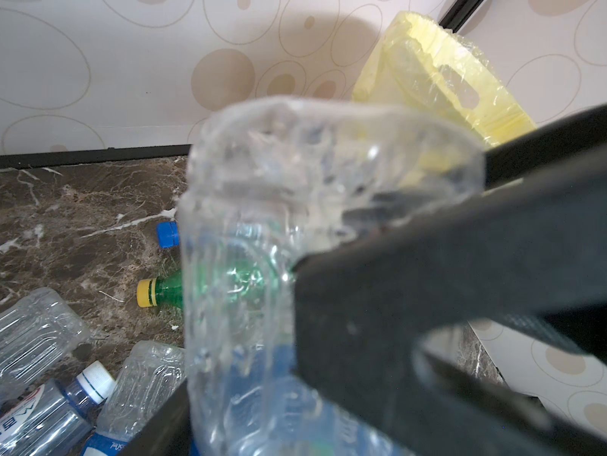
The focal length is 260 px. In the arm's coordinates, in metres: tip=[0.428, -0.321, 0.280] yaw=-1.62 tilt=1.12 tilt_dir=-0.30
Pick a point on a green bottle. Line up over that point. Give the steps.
Green bottle: pixel (169, 290)
Where the gripper would land: (303, 375)
Error right in the image ≈ -0.057 m
Error up in the image ≈ 0.102 m
Image right, in the arm's axes = (cos(yaw), sin(yaw)) = (cos(-1.62), sin(-1.62)) = (-0.049, -0.999)
Image up, in the arm's axes = (-sin(yaw), cos(yaw)) = (0.999, -0.049)
Move = error right × image right + error up × image up = -0.057 × (-0.049, -0.999) + 0.102 × (0.999, -0.049) = (0.105, 0.052) m
New position = tip + move = (0.428, -0.321) + (0.105, 0.052) = (0.533, -0.269) m
Distance to move = √(0.105² + 0.052²) = 0.117 m
Lined up already (within 0.02 m)? 0.117 ≥ 0.02, so no
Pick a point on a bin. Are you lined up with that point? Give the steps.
Bin: pixel (437, 79)
Where the gripper would land: (303, 375)
Error right in the image ≈ 0.110 m
Error up in the image ≈ 0.216 m
Image right, in the arm's axes = (cos(yaw), sin(yaw)) = (cos(-1.62), sin(-1.62)) = (-0.049, -0.999)
Image up, in the arm's axes = (-sin(yaw), cos(yaw)) = (0.999, -0.049)
Move = error right × image right + error up × image up = 0.110 × (-0.049, -0.999) + 0.216 × (0.999, -0.049) = (0.210, -0.120) m
New position = tip + move = (0.428, -0.321) + (0.210, -0.120) = (0.638, -0.441) m
Distance to move = √(0.210² + (-0.120)²) = 0.242 m
Lined up (within 0.02 m)? 0.242 ≥ 0.02, so no
